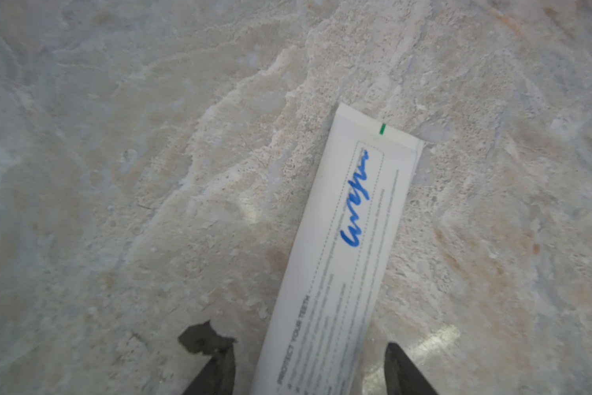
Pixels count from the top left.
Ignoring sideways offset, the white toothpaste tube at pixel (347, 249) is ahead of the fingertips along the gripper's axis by 0.034 meters.
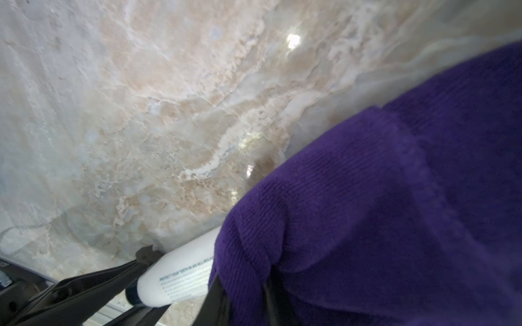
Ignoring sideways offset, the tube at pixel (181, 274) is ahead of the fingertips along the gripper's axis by 0.014 meters.
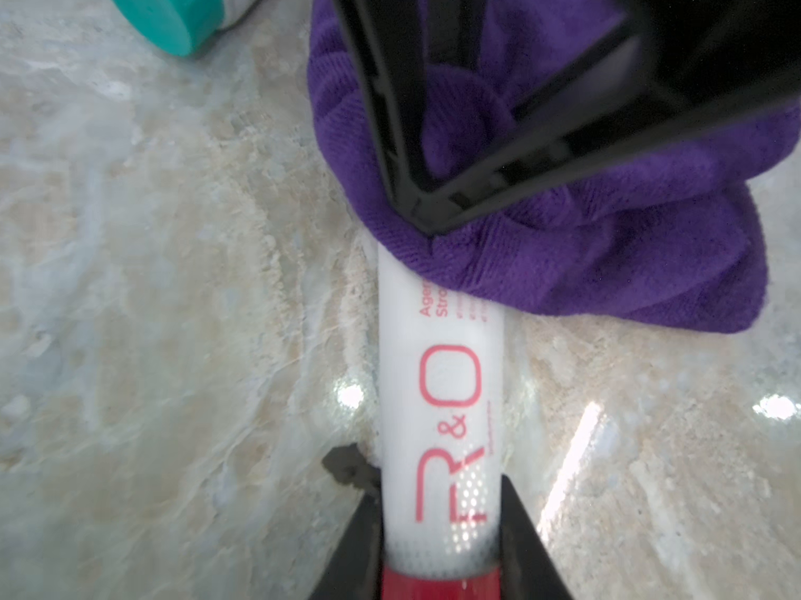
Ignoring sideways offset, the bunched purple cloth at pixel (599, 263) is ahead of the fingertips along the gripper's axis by 0.033 meters.
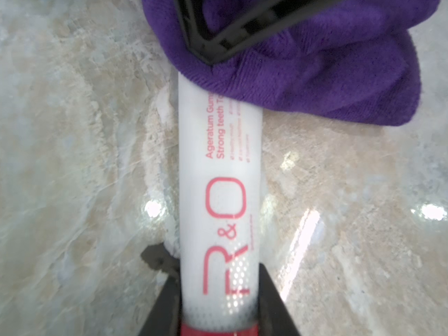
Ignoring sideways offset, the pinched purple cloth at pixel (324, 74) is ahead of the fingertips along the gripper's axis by 0.047 meters.
